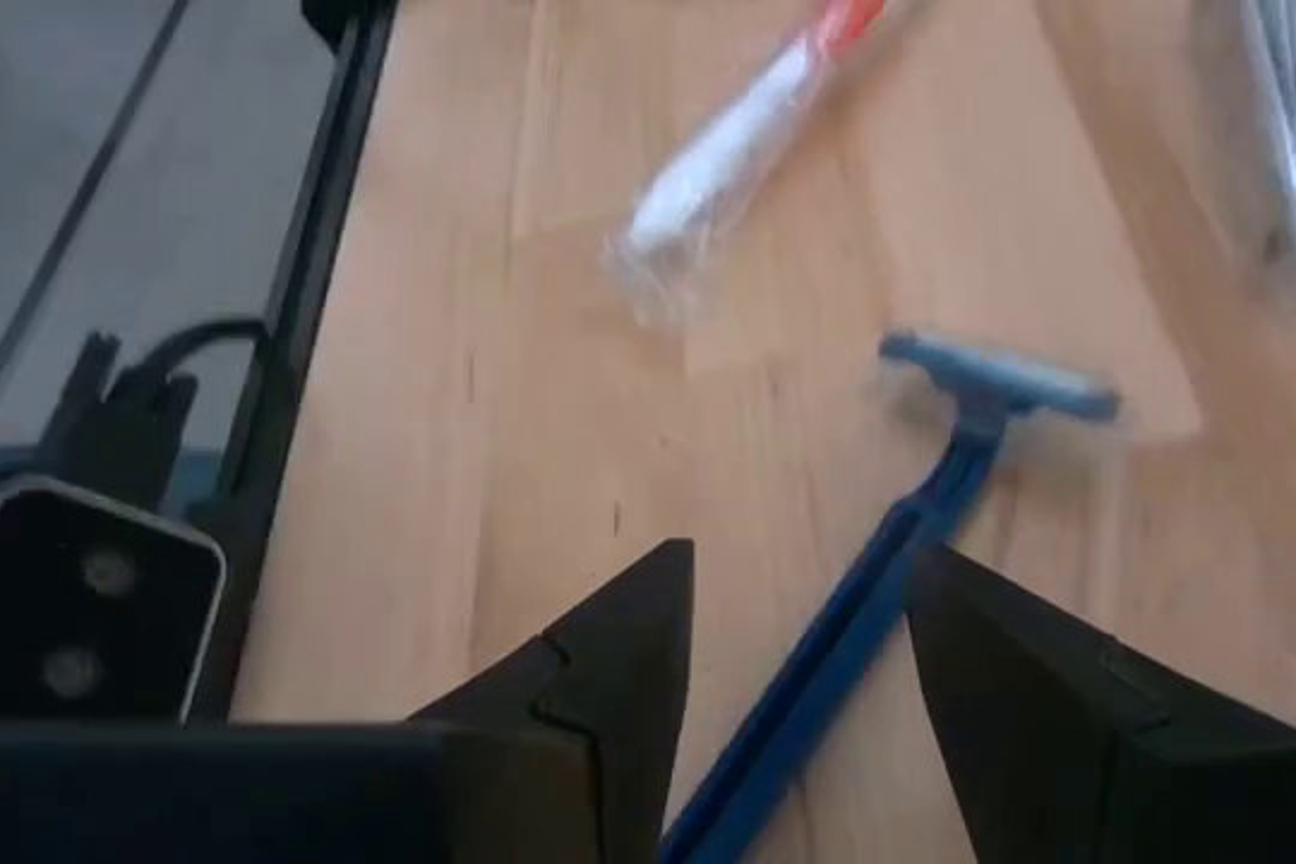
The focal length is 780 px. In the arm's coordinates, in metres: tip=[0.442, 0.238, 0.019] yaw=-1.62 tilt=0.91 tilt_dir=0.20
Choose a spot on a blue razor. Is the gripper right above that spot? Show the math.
Blue razor: pixel (915, 519)
Going straight down, the gripper lands at: (848, 613)
Gap right in the image ~ 0.012 m
Gap up in the image ~ 0.016 m
Image right, in the arm's axes = (cos(yaw), sin(yaw)) = (cos(-1.62), sin(-1.62)) = (-0.049, -0.999)
Image up, in the arm's axes = (-sin(yaw), cos(yaw)) = (0.999, -0.049)
Move = gap right * image right + gap up * image up = 0.012 * (-0.049, -0.999) + 0.016 * (0.999, -0.049) = (0.015, -0.013) m
New position = tip + move = (0.442, 0.238) + (0.015, -0.013) = (0.457, 0.225) m
Length of the move = sqrt(0.015**2 + (-0.013)**2) = 0.01985 m
Lined up (within 0.02 m)? 0.01985 < 0.02, so yes
